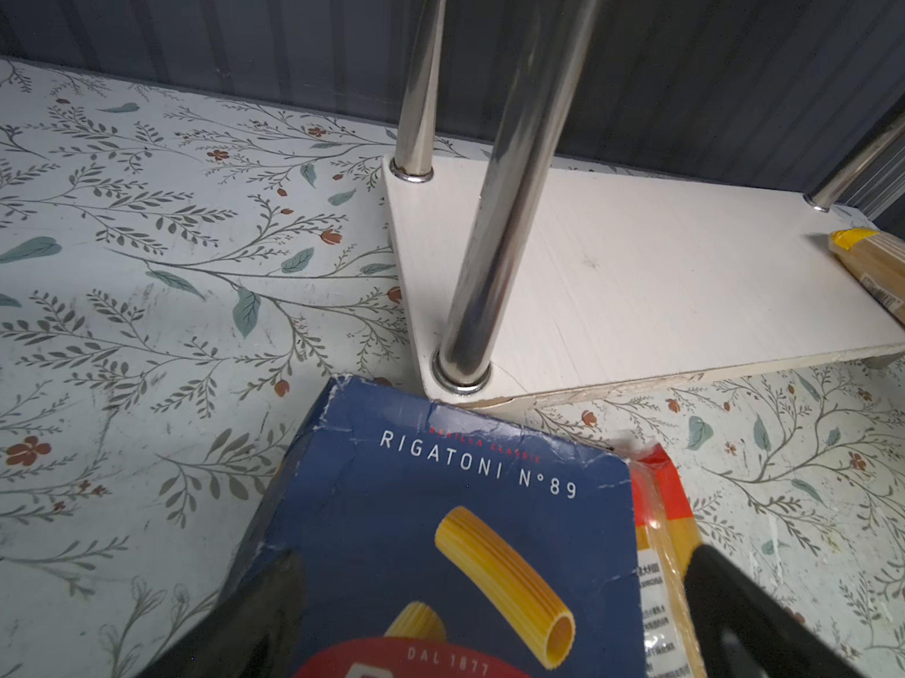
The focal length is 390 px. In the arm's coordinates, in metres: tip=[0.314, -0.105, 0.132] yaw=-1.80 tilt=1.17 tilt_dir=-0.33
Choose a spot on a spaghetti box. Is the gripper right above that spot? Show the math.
Spaghetti box: pixel (454, 523)
Going straight down, the gripper lands at: (455, 608)
Offset right in the image ≈ -0.001 m
Offset up in the image ≈ 0.027 m
Image right, in the arm's axes = (cos(yaw), sin(yaw)) = (cos(-1.80), sin(-1.80)) = (-0.227, -0.974)
Image up, in the arm's axes = (-sin(yaw), cos(yaw)) = (0.974, -0.227)
Move = offset right × image right + offset up × image up = -0.001 × (-0.227, -0.974) + 0.027 × (0.974, -0.227) = (0.027, -0.005) m
Target = tip + move = (0.314, -0.105) + (0.027, -0.005) = (0.341, -0.110) m
Distance to move = √(0.027² + (-0.005)²) = 0.027 m
Lined up (within 0.02 m)? 0.027 ≥ 0.02, so no
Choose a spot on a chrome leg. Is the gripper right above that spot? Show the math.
Chrome leg: pixel (550, 63)
Going straight down, the gripper lands at: (455, 608)
Offset right in the image ≈ -0.003 m
Offset up in the image ≈ 0.090 m
Image right, in the arm's axes = (cos(yaw), sin(yaw)) = (cos(-1.80), sin(-1.80)) = (-0.227, -0.974)
Image up, in the arm's axes = (-sin(yaw), cos(yaw)) = (0.974, -0.227)
Move = offset right × image right + offset up × image up = -0.003 × (-0.227, -0.974) + 0.090 × (0.974, -0.227) = (0.088, -0.018) m
Target = tip + move = (0.314, -0.105) + (0.088, -0.018) = (0.402, -0.123) m
Distance to move = √(0.088² + (-0.018)²) = 0.090 m
Lined up (within 0.02 m)? 0.090 ≥ 0.02, so no
